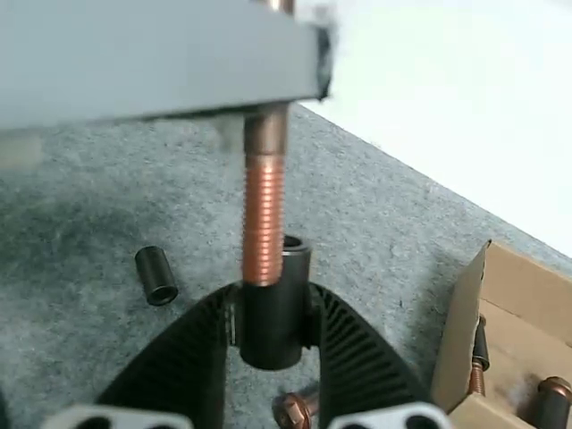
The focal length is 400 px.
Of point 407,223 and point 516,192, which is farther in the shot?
point 516,192

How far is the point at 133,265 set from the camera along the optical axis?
0.249m

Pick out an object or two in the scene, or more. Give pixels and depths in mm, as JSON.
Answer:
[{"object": "upright sleeve", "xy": [273, 338], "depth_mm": 113}]

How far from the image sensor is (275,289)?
4.35 inches

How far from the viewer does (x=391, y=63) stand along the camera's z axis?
1.440 ft

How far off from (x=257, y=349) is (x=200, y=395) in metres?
0.035

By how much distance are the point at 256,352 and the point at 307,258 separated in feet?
0.100

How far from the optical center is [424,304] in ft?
0.985

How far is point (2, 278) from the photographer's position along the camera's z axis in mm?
218

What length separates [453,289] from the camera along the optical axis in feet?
1.063

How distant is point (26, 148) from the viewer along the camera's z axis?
0.303 m

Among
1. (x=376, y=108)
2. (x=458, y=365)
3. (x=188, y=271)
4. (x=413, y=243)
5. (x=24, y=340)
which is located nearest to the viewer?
(x=24, y=340)

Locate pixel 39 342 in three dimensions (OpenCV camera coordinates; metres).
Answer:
(-0.126, 0.063, 0.198)

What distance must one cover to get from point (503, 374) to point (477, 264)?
0.242ft

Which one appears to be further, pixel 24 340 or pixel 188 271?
pixel 188 271

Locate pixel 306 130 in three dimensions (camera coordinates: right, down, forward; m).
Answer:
(0.011, -0.098, 0.465)

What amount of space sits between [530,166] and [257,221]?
1.321ft

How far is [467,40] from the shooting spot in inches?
15.46
